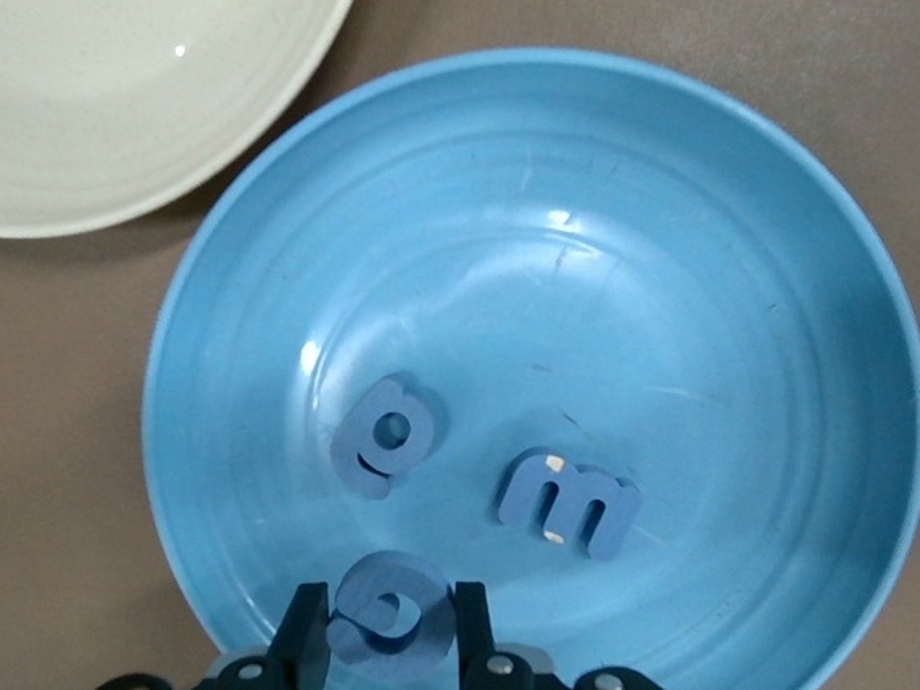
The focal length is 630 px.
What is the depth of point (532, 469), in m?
0.18
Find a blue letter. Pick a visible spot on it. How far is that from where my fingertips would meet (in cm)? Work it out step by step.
Where the fingertips would meet: pixel (389, 616), depth ≈ 16.4 cm
Blue letter: pixel (384, 610), depth ≈ 15.3 cm
Forward = object depth − fingertip depth = 15.3 − 16.4 = -1.1 cm
Right of the fingertips ≈ -0.1 cm
Down from the fingertips ≈ -0.6 cm
Distance = √(forward² + right² + down²) = √((-1.1)² + (-0.1)² + (-0.6)²) = 1.3 cm
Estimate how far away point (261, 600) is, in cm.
19.0
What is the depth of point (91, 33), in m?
0.17
